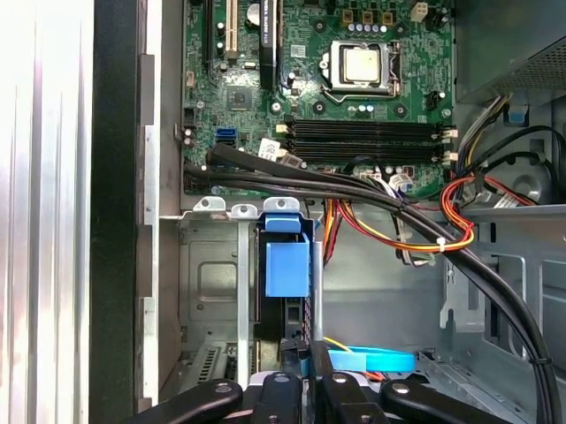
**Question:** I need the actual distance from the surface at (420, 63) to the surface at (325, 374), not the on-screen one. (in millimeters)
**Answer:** Best guess: 309 millimetres.

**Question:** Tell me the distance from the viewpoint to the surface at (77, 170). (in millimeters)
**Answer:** That's 317 millimetres.

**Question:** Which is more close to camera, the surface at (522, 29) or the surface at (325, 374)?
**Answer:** Should be the surface at (325, 374).

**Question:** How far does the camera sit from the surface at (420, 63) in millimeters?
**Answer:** I'd say 323 millimetres.

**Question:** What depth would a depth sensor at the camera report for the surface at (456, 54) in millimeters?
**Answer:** Around 328 millimetres.

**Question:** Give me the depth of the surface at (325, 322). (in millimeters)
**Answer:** 328 millimetres from the camera.

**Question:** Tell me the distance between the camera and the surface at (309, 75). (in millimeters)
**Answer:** Depth: 315 millimetres.

